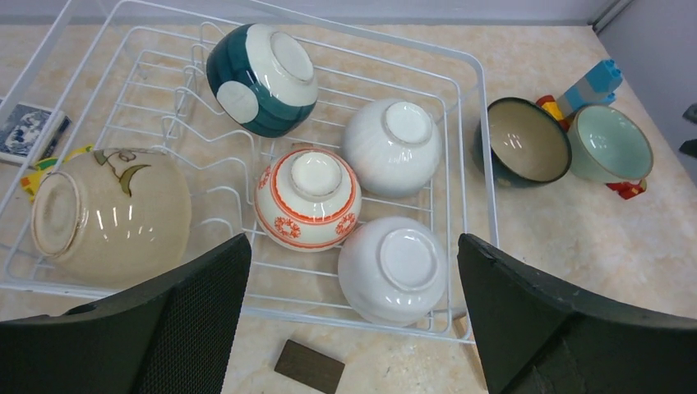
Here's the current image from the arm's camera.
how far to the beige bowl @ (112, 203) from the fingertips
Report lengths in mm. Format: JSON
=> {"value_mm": 182}
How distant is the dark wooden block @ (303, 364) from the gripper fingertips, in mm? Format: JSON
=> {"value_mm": 228}
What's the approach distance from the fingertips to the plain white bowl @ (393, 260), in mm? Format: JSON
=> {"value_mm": 81}
